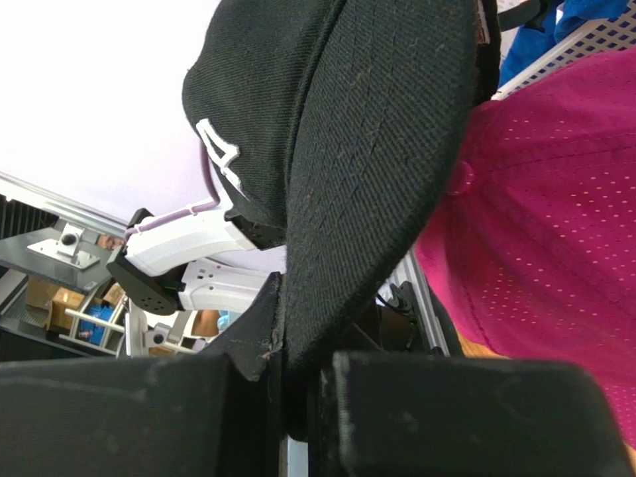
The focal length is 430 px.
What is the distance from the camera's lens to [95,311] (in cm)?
435.0

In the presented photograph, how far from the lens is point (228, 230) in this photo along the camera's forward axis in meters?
0.45

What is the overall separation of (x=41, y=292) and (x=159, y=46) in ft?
13.90

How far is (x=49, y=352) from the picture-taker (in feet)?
13.75

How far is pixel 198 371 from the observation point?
3.3 cm

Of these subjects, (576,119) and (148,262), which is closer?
(576,119)

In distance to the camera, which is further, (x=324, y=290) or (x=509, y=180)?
(x=509, y=180)

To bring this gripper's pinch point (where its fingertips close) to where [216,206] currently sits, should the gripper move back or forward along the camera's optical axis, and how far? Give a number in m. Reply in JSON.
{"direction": "forward", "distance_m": 0.309}

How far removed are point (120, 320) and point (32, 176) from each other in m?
3.95

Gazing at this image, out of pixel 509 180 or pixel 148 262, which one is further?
pixel 148 262

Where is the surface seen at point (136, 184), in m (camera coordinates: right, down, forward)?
(-0.365, -0.108, 0.841)

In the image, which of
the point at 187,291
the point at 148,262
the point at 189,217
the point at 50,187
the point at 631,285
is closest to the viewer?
the point at 631,285

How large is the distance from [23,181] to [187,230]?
0.58 m

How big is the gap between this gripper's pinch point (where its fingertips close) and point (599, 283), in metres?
0.11

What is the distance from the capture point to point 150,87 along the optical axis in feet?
2.38

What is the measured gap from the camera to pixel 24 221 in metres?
4.17

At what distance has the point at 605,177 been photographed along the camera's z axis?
15.2cm

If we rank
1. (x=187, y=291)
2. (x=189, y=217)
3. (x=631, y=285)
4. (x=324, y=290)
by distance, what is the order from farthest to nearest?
(x=187, y=291) → (x=189, y=217) → (x=631, y=285) → (x=324, y=290)

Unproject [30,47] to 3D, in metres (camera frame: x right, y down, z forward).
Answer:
(-0.477, -0.317, 0.682)

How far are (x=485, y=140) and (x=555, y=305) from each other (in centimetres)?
7.0

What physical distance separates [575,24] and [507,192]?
30.7 centimetres

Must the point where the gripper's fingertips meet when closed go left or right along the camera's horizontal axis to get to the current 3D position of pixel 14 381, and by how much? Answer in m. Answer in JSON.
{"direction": "left", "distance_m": 0.018}

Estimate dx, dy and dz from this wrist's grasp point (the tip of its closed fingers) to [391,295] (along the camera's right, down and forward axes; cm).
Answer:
(13.0, 8.0, 58.5)

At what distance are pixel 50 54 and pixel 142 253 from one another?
0.44 metres

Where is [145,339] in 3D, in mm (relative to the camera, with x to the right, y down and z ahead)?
(-367, 215, 893)

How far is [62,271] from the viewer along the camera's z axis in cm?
80.2

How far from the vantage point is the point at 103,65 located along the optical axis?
0.70 meters
